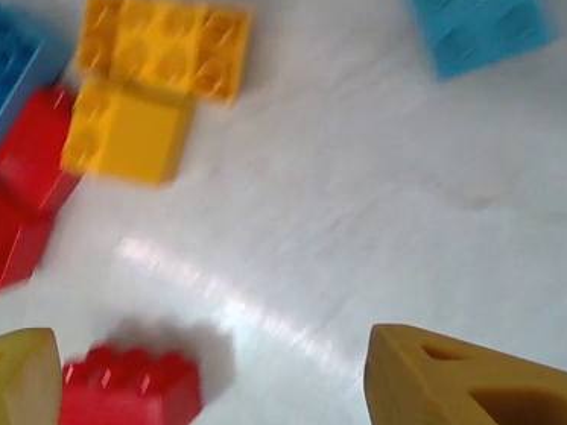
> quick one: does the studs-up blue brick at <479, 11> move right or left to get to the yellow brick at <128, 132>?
Left.
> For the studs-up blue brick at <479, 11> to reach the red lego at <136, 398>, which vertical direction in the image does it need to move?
Down.
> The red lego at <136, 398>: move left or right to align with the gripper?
Right.
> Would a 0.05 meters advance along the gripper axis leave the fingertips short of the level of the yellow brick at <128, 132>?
Yes.
